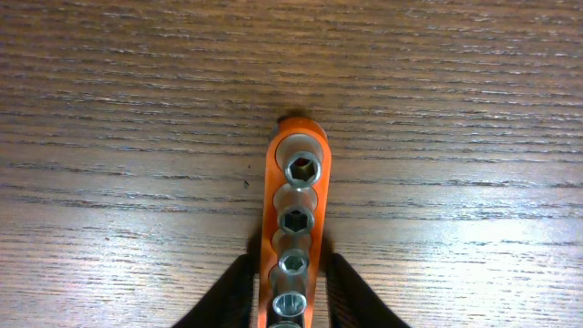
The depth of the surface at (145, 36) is 7 centimetres.
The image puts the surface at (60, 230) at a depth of 10 centimetres.
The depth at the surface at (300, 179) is 7 centimetres.
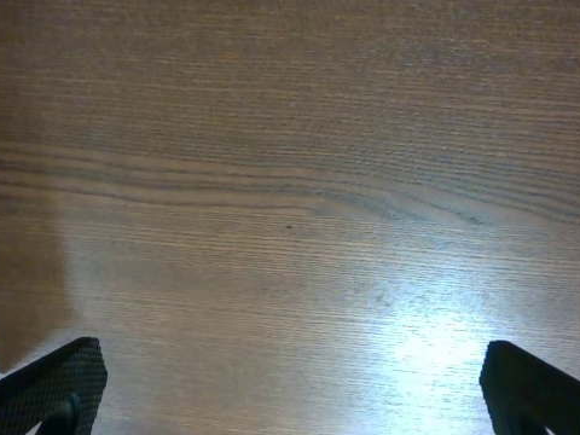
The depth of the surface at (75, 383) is 8 centimetres.
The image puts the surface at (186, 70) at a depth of 21 centimetres.
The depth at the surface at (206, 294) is 26 centimetres.
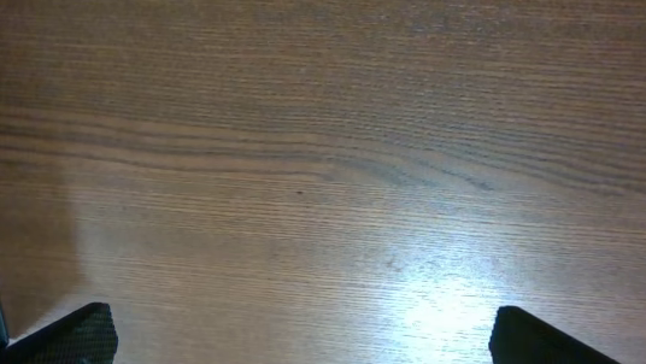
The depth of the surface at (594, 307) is 27 centimetres.
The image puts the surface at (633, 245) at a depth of 25 centimetres.
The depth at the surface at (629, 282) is 26 centimetres.
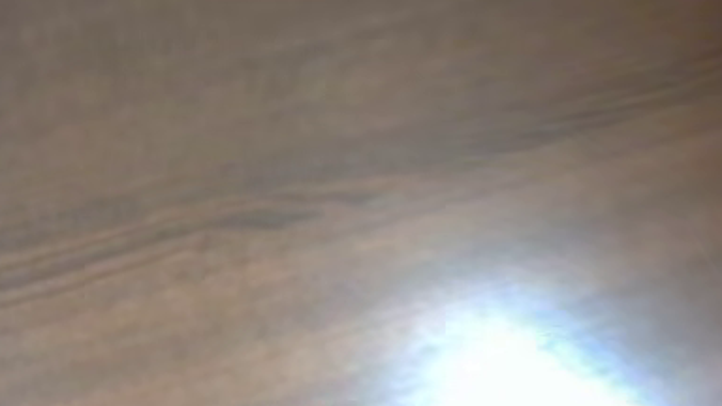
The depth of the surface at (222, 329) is 35 centimetres.
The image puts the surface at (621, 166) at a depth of 40 centimetres.
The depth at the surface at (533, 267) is 39 centimetres.
